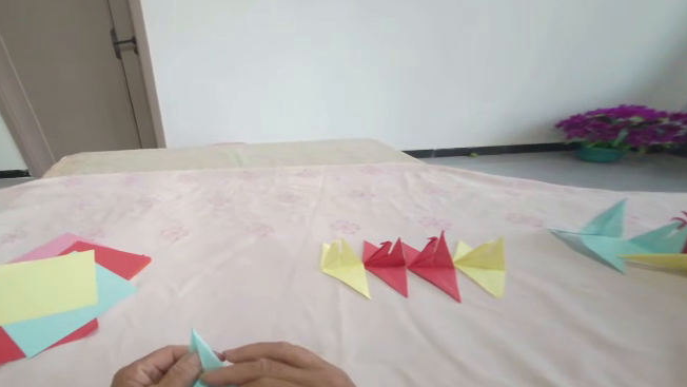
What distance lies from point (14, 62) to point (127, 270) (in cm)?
201.6

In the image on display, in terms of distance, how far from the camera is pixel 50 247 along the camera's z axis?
15.87 inches

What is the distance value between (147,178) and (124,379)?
0.63 meters

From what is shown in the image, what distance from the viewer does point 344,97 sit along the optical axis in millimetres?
2229

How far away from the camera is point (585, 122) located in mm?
2452

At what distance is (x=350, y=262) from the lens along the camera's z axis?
506mm

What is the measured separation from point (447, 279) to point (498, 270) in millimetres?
74

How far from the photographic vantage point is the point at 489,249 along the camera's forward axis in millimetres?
534

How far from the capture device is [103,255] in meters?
0.41

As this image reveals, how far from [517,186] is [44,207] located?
1.01 metres

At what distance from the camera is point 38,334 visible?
0.27 meters

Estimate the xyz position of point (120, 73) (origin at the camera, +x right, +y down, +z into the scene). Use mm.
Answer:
(-1193, -919, 1574)

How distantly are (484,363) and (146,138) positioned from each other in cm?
208.0

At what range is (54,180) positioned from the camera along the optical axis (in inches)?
24.74

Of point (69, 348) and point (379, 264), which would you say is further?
point (379, 264)

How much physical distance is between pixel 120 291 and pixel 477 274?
0.47 meters

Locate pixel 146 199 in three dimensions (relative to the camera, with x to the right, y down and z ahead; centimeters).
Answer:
(-39.7, 1.2, 60.2)

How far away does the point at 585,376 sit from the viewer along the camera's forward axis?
409 millimetres

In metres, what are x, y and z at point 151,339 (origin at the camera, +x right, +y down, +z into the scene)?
(-0.199, 0.214, 0.306)
